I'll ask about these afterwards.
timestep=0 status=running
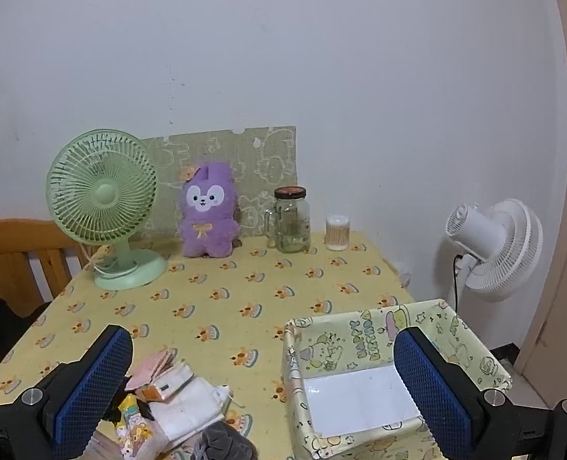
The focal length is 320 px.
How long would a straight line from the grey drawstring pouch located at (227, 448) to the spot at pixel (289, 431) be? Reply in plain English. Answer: It's about 3.6 in.
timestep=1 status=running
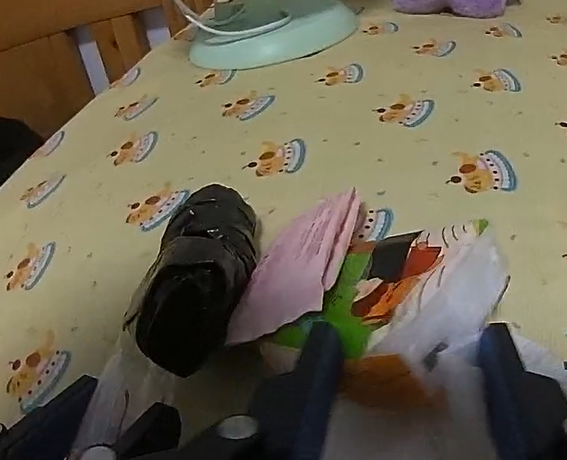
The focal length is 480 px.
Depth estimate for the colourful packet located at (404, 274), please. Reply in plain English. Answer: That's 5.1 in.
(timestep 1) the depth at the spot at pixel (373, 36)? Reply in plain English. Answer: Approximately 16.1 in.
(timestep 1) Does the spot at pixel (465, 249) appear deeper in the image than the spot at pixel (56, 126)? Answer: Nope.
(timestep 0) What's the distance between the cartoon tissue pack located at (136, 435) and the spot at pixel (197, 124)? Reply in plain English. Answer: Looks like 26.5 in.
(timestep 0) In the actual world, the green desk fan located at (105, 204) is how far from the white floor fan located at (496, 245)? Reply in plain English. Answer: Approximately 35.0 in.
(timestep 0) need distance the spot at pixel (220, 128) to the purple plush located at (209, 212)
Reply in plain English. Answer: About 8.3 in.
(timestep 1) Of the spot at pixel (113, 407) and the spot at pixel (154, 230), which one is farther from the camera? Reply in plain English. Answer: The spot at pixel (154, 230) is the farther one.
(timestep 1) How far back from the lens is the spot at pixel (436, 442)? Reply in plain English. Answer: It's roughly 4.0 in from the lens.
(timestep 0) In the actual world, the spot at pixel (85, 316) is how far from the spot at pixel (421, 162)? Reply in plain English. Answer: Best guess: 34.8 in.
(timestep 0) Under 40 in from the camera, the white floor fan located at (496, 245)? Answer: Yep.
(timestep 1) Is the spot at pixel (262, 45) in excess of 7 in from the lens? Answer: Yep.
